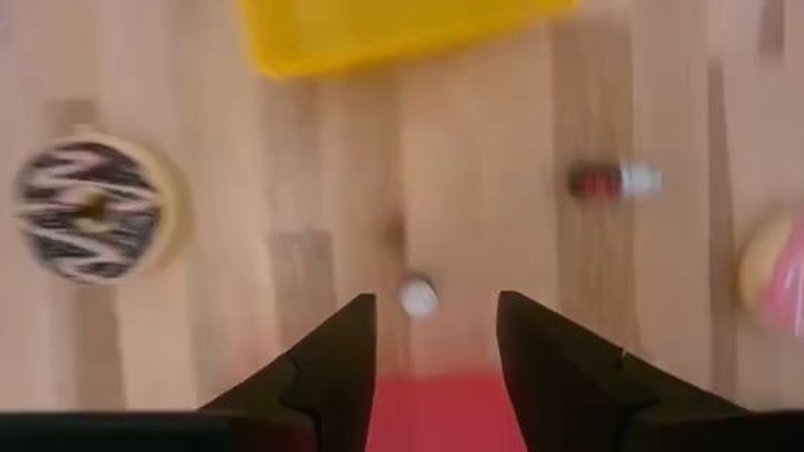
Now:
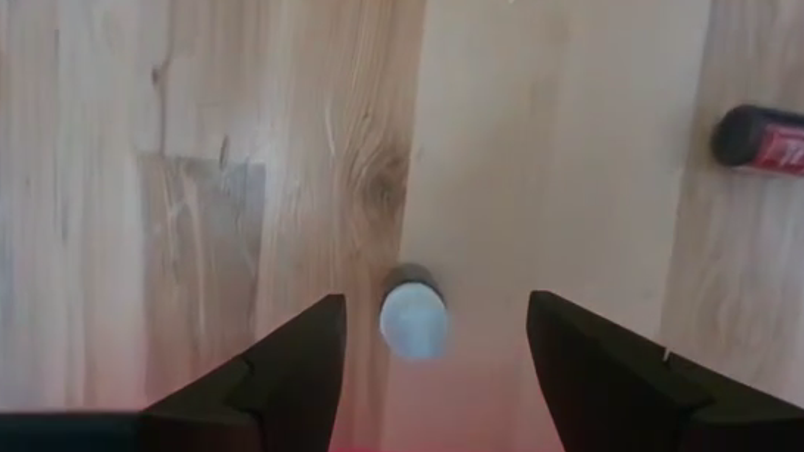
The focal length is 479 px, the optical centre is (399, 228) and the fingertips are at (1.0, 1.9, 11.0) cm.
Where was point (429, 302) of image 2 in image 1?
[424, 289]
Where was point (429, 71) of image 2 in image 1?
[409, 169]
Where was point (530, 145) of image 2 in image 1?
[470, 199]
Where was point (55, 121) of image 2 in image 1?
[219, 225]
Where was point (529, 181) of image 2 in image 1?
[473, 219]
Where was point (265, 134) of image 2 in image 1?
[329, 216]
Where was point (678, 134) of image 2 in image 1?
[547, 180]
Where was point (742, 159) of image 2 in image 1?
[580, 191]
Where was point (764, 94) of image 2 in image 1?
[590, 152]
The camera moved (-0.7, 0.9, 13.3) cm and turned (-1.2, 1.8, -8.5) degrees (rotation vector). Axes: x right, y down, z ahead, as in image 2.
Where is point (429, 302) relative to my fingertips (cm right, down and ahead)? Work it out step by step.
Same point in image 1: (424, 289)
Lens distortion: small
Corrected for the turn = (424, 289) rotated by (1.2, -1.8, 8.5) degrees = (400, 281)
Parallax in x = 400 − 429 = -29 px
Pixels from centre = 400 − 399 = 1 px
Depth = (focal length × move right − pixels from centre × move ahead) ÷ parallax = (479 × (-0.7) − 1 × 13.3) ÷ (-29) = (-335.3 − 13.3) ÷ (-29) = -348.6 ÷ (-29) = 12.0 cm
Right of the camera = (x − centre x) × depth ÷ focal length = (429 − 399) × 12.0 ÷ 479 = 0.8 cm
Down from the camera = (y − centre y) × depth ÷ focal length = (302 − 228) × 12.0 ÷ 479 = 1.9 cm
From the fingertips = (right, down, depth) − fingertips = (0.8, 1.9, 12.0) − (1.0, 1.9, 11.0) = (-0.2, 0.0, 1.0) cm
Between the fingers? maybe
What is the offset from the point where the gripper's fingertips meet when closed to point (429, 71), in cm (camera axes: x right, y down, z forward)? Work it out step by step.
Same point in image 1: (409, 169)
Lens distortion: small
Corrected for the turn = (409, 169) rotated by (1.2, -1.8, 8.5) degrees = (403, 160)
Parallax in y = 160 − 71 = 89 px
Pixels from centre = 160 − 228 = -68 px
Depth = (focal length × move down − pixels from centre × move ahead) ÷ parallax = (479 × 0.9 − (-68) × 13.3) ÷ 89 = (431.1 − (-904.4)) ÷ 89 = 1335.5 ÷ 89 = 15.0 cm
Right of the camera = (x − centre x) × depth ÷ focal length = (429 − 399) × 15.0 ÷ 479 = 0.9 cm
Down from the camera = (y − centre y) × depth ÷ focal length = (71 − 228) × 15.0 ÷ 479 = -4.9 cm
From the fingertips = (right, down, depth) − fingertips = (0.9, -4.9, 15.0) − (1.0, 1.9, 11.0) = (-0.1, -6.8, 4.0) cm
Between the fingers? no
